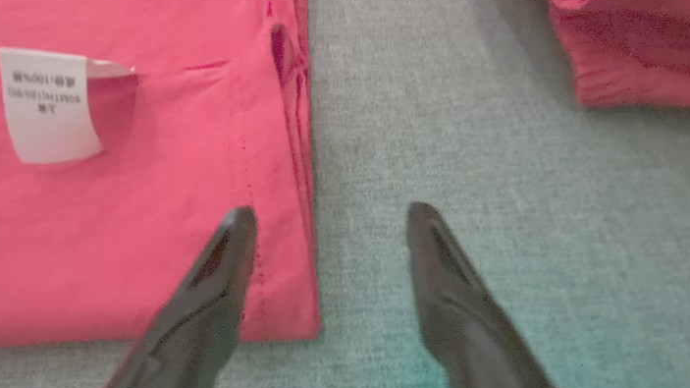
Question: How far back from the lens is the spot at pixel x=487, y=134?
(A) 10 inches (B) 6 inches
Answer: (B) 6 inches

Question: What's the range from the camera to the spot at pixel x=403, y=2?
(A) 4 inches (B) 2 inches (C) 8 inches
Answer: (C) 8 inches

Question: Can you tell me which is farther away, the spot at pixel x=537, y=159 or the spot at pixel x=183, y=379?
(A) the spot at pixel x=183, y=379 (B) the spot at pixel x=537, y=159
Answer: (B) the spot at pixel x=537, y=159

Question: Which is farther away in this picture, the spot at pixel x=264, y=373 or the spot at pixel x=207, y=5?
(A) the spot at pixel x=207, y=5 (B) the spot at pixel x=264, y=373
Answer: (A) the spot at pixel x=207, y=5

